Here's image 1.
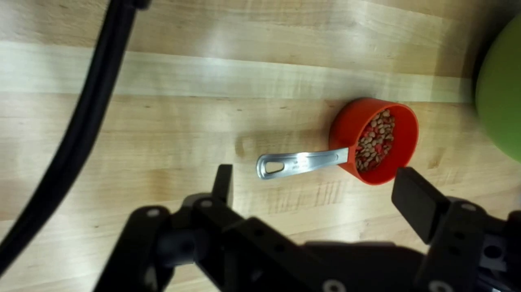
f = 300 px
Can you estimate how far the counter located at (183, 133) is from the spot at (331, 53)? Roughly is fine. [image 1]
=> Roughly 0.13 metres.
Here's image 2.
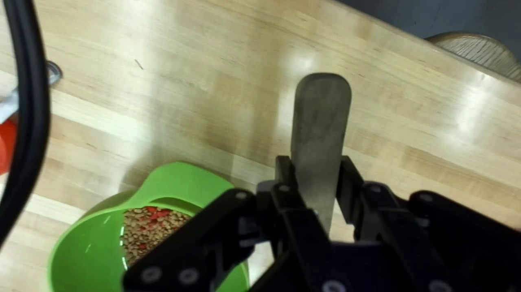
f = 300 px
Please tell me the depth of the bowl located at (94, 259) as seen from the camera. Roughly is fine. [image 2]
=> Roughly 0.33 metres.
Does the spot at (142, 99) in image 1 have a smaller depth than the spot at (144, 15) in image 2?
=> Yes.
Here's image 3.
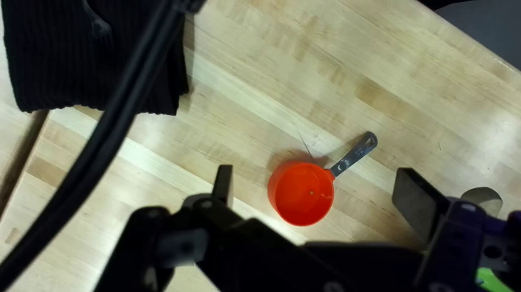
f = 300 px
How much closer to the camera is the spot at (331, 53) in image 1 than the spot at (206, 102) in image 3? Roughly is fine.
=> 0.12 metres.
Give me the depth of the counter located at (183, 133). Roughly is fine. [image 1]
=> Roughly 0.21 metres.
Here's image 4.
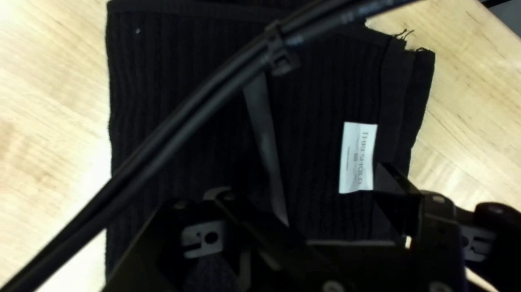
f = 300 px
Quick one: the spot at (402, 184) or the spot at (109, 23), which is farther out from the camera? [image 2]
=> The spot at (402, 184).
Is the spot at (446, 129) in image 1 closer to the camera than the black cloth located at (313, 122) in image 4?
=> No.
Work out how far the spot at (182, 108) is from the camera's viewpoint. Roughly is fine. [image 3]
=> Roughly 0.36 metres.
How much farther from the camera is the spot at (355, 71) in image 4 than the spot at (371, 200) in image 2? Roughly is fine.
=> 0.05 metres.
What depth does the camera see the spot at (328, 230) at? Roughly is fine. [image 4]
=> Roughly 0.17 metres.
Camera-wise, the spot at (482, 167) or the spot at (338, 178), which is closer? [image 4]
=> The spot at (338, 178).
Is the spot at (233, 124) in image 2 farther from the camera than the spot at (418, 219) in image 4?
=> Yes.
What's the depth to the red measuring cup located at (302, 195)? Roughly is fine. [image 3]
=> Roughly 0.38 metres.
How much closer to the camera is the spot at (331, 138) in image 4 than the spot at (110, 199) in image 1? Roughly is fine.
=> 0.04 metres.
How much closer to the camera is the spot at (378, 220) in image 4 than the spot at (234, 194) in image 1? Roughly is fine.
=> 0.06 metres.
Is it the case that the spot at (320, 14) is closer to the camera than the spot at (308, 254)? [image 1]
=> No.
